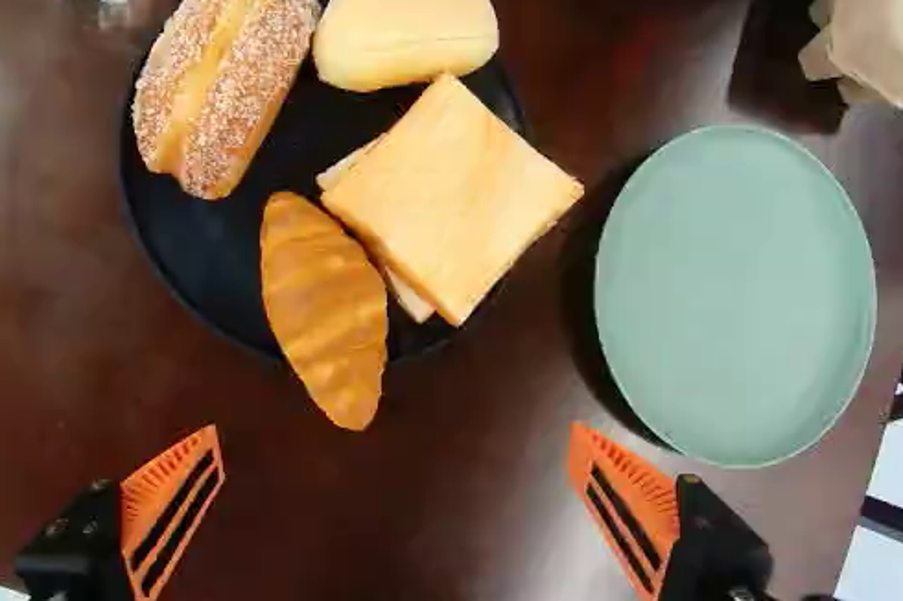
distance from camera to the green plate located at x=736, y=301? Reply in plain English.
Its depth is about 33.2 cm.
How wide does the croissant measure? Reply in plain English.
About 6.4 cm, judging by the image.
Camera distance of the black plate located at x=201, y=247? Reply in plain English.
Around 26.3 cm.
